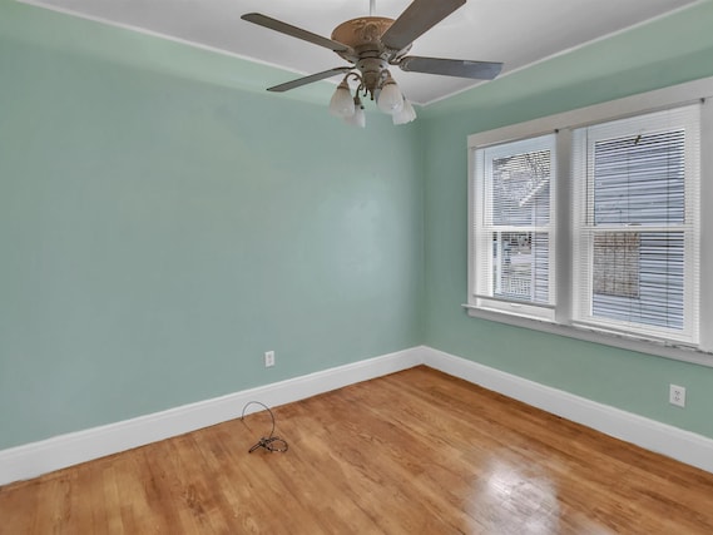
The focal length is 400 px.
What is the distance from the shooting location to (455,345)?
3759 mm

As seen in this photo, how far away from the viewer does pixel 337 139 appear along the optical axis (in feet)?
11.1

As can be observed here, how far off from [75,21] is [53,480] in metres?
2.57

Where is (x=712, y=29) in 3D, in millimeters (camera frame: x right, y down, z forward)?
(1916, -1280, 2100)

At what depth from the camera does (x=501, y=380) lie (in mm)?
3299

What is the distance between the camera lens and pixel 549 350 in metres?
2.98

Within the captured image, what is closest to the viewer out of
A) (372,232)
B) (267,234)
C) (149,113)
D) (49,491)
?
(49,491)

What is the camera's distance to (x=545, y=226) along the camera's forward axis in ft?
9.85

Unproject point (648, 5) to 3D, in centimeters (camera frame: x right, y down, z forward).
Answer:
(162, -146, 218)

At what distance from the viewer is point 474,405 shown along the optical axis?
3.10 m

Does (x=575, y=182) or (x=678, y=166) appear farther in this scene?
(x=575, y=182)

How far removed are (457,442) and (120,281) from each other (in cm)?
234

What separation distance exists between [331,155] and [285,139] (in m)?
0.42

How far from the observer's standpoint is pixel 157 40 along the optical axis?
102 inches

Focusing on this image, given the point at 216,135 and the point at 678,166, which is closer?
the point at 678,166

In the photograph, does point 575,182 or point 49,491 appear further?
point 575,182

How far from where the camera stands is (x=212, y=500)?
2.09 metres

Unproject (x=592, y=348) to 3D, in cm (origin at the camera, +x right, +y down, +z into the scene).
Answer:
(163, 56, 272)

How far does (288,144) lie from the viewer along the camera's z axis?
123 inches

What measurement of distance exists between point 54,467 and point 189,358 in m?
0.89

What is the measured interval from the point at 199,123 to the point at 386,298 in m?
2.12

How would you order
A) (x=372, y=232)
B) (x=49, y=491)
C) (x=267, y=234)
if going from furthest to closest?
(x=372, y=232) > (x=267, y=234) > (x=49, y=491)

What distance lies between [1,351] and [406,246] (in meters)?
3.00
